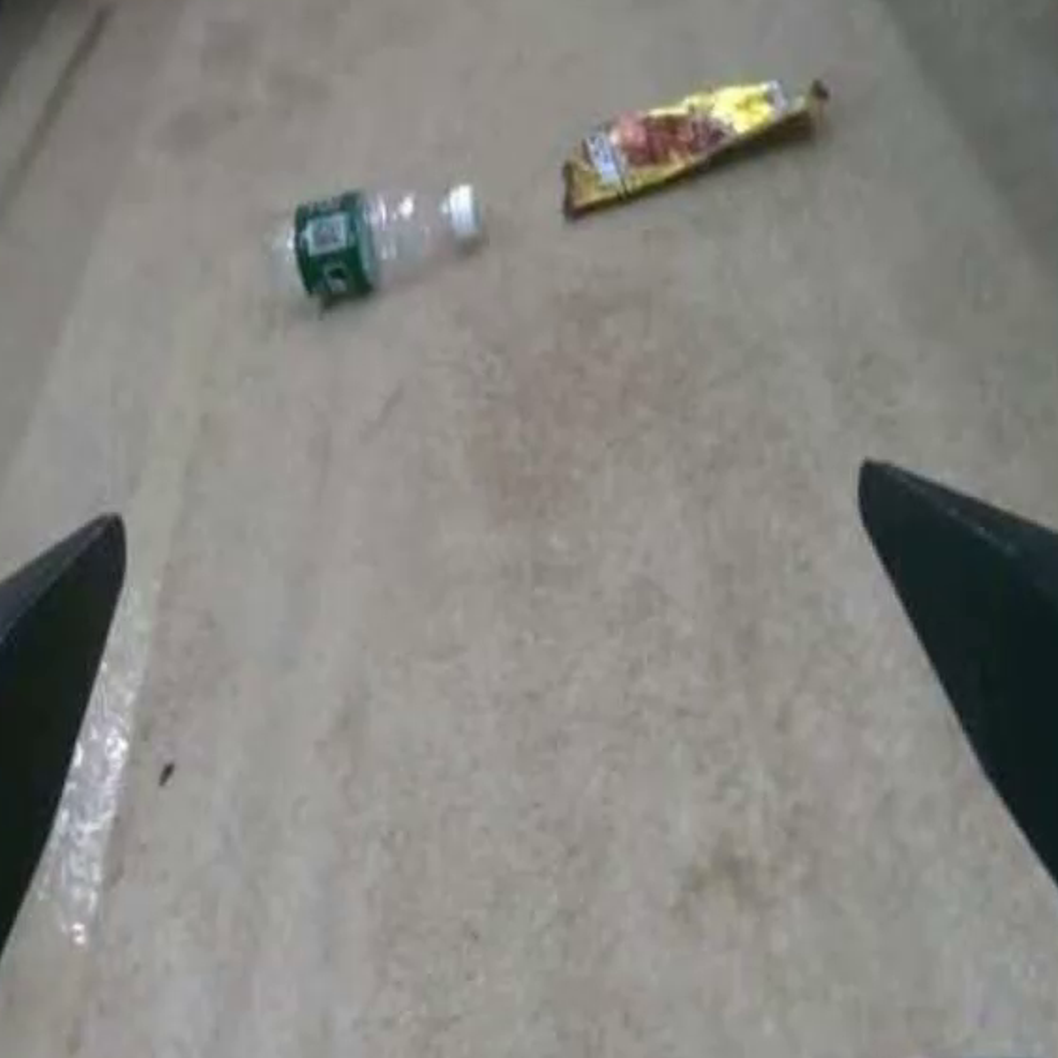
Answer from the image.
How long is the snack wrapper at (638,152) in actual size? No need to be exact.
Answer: Roughly 180 millimeters
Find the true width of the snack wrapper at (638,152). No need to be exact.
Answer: Roughly 58 millimeters
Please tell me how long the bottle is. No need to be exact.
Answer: Roughly 167 millimeters
